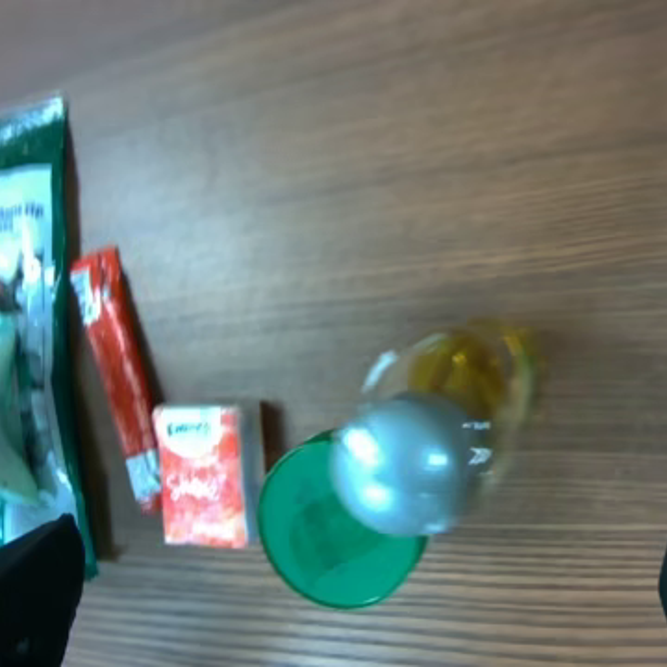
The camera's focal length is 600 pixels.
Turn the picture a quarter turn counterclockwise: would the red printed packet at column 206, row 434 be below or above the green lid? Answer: Below.
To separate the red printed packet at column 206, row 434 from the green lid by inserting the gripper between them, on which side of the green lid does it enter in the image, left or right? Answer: Left.
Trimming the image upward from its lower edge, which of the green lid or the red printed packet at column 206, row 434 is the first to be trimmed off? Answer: The green lid.
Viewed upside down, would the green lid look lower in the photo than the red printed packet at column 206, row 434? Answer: No.
